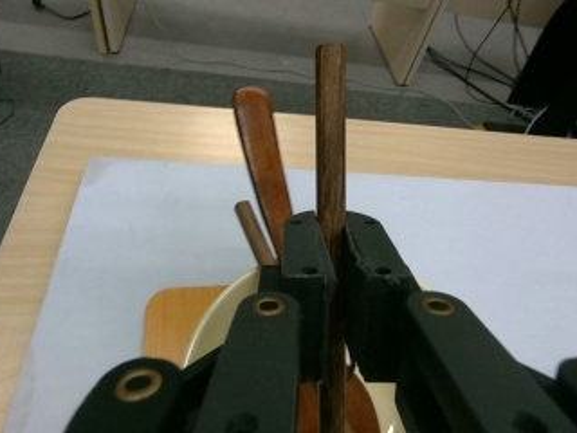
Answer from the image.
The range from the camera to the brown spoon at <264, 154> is 16.4cm.
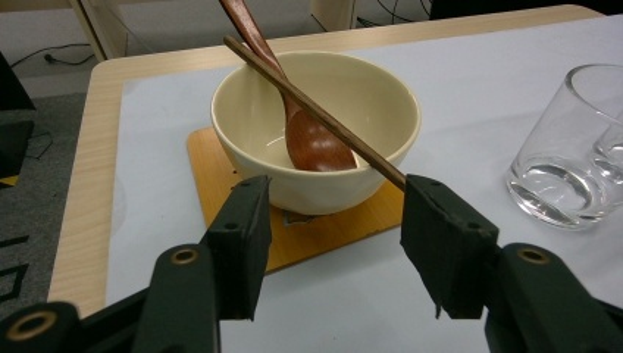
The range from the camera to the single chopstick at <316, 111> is 17.0cm.
